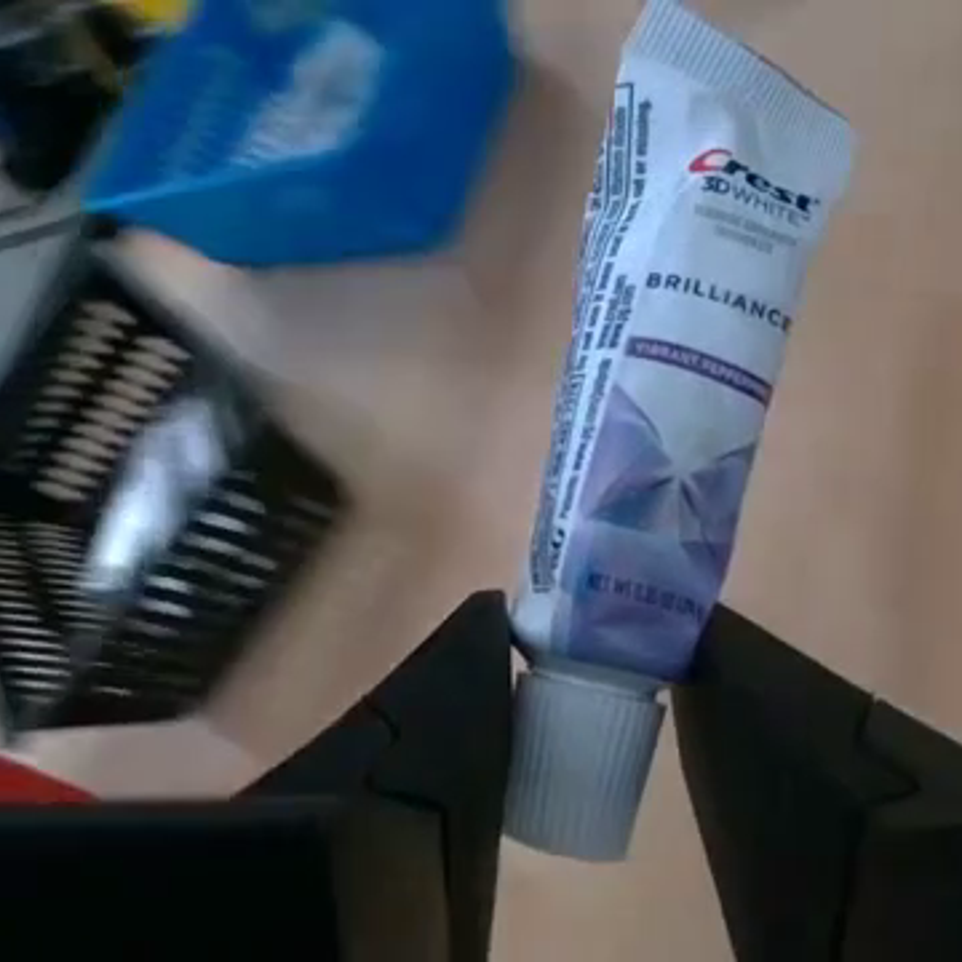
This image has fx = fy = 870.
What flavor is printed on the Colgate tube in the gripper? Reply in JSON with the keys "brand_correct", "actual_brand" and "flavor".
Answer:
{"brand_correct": false, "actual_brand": "Crest", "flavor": "Vibrant Peppermint"}
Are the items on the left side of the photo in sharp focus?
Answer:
No, the items on the left are blurry.
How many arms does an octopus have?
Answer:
An octopus has eight arms.
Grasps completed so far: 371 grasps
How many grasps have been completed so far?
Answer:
So far, 371 grasps have been completed.
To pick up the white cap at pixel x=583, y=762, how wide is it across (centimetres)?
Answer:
1.5cm
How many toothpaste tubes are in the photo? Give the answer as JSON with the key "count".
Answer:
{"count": 1}
